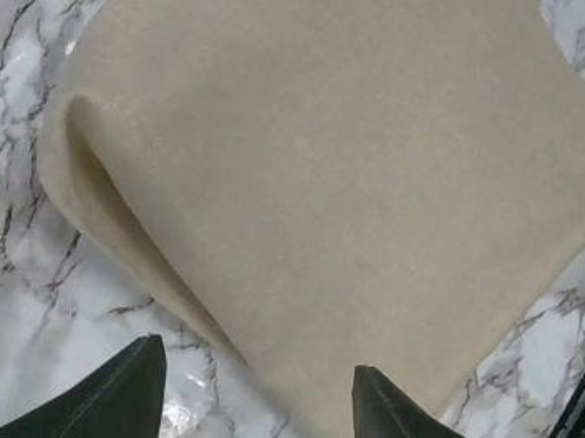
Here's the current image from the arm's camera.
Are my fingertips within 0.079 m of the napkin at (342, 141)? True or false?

false

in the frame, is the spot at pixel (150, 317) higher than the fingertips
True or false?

true

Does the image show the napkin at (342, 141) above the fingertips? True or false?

true

